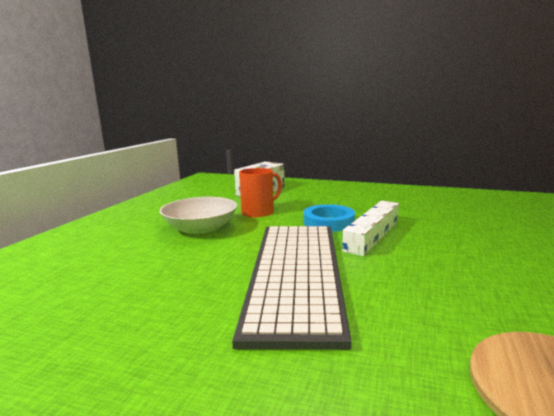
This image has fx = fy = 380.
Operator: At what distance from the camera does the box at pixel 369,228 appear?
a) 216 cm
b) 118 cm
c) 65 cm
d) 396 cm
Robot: c
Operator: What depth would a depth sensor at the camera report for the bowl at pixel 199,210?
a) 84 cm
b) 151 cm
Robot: a
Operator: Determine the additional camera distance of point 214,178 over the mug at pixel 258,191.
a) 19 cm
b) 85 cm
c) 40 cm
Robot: c
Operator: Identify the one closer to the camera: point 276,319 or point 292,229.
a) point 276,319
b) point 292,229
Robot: a
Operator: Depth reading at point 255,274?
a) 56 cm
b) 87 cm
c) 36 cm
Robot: a
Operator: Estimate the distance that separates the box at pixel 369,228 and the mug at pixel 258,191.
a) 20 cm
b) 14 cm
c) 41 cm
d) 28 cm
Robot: d
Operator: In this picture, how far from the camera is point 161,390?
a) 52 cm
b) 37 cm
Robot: b
